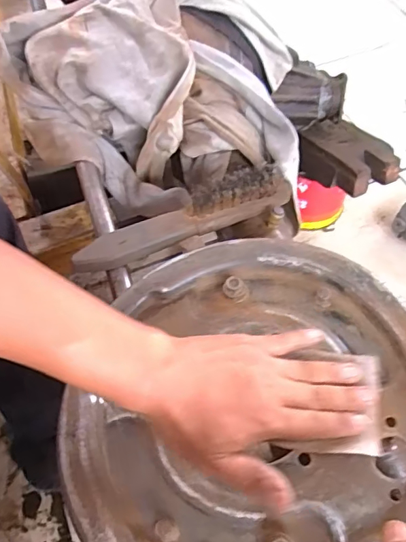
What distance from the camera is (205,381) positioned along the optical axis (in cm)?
32.3

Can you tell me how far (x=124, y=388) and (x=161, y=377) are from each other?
2.5 centimetres

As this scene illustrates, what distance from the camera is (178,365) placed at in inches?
12.77

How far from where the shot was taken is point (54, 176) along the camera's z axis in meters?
0.802

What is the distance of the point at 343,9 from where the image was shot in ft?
4.019

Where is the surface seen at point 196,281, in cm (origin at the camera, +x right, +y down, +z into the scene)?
(-0.5, 1.0, 44.4)

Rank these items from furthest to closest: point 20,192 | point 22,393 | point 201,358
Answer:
point 20,192 → point 22,393 → point 201,358

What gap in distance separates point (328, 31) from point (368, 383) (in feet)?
3.630

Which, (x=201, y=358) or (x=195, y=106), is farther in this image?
(x=195, y=106)

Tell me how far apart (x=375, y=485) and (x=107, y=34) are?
0.528m

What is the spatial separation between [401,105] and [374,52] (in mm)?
197

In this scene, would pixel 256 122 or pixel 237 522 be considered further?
pixel 256 122

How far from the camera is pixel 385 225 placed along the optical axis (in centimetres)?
90.3

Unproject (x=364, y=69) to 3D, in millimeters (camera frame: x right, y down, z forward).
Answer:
(387, -482, 1122)

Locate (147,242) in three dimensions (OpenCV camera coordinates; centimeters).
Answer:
(-5.3, -2.7, 46.7)

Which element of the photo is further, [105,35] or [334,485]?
[105,35]

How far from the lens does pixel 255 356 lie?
348 mm

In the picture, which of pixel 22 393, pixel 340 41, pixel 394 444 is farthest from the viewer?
pixel 340 41

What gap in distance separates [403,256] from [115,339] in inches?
27.29

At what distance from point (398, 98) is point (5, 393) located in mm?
986

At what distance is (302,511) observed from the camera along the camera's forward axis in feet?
1.095

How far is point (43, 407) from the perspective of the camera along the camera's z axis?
55.6 centimetres

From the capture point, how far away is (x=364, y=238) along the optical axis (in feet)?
2.941
